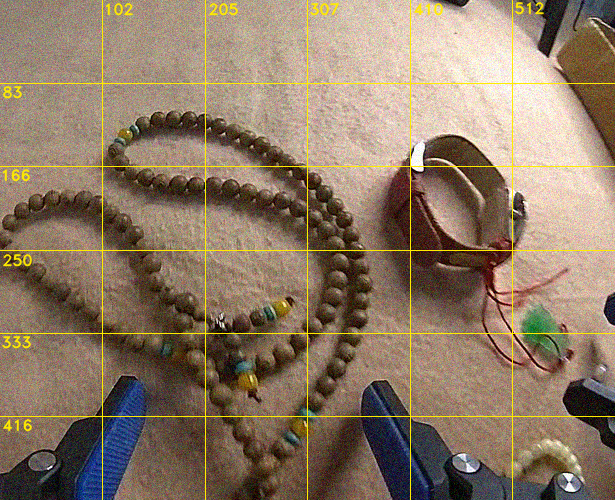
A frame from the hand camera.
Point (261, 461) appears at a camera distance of 4 inches.
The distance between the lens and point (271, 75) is 7 inches.
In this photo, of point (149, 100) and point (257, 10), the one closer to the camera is point (149, 100).
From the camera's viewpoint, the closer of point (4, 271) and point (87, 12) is point (4, 271).
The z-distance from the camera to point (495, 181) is 6 inches.
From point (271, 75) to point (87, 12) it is 5 inches.
